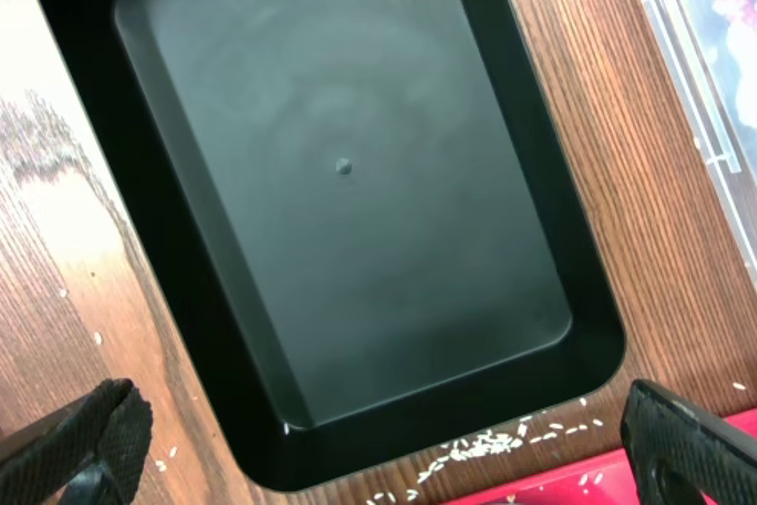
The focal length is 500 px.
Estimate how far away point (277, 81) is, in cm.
25.3
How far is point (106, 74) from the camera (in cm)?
24.0
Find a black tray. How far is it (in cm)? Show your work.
Position in the image: (309, 84)
Opposite edges: (142, 235), (541, 93)
Span in the image = √((541 - 142)² + (235 - 93)²) = 424 px
Real span ≈ 19.3 cm
Distance from the camera = focal length · real span / span in the image = 500 · 19.3 / 424 = 22.8 cm
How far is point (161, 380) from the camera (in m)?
0.275
